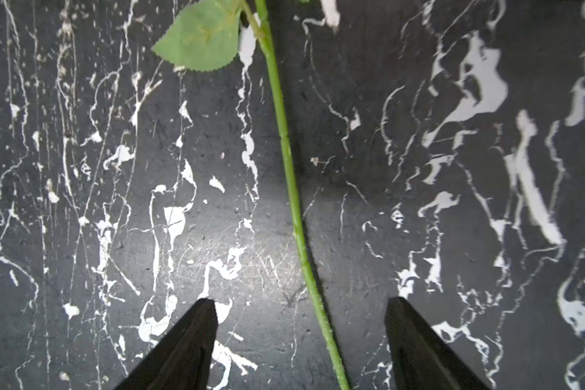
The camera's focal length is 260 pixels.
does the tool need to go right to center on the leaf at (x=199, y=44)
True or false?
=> false
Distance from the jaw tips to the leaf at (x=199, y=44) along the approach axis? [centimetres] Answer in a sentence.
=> Counting only the direction the gripper points, the leaf at (x=199, y=44) is ahead of the jaw tips by 9.0 cm.
